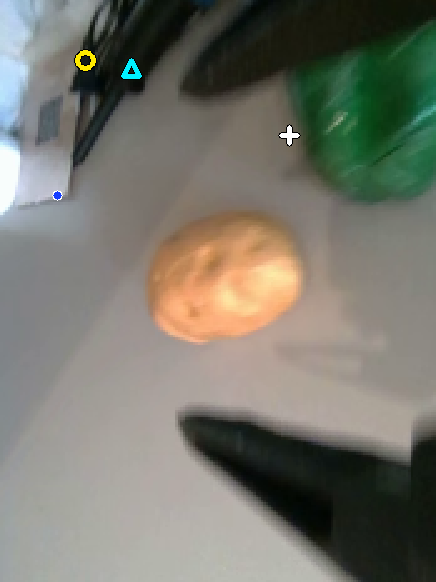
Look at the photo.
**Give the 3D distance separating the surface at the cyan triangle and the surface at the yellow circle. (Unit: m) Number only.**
0.045

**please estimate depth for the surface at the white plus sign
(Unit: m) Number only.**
0.234

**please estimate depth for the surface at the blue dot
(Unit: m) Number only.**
0.351

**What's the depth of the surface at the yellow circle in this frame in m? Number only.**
0.320

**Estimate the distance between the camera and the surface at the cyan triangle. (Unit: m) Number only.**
0.297

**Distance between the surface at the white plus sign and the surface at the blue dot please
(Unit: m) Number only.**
0.196

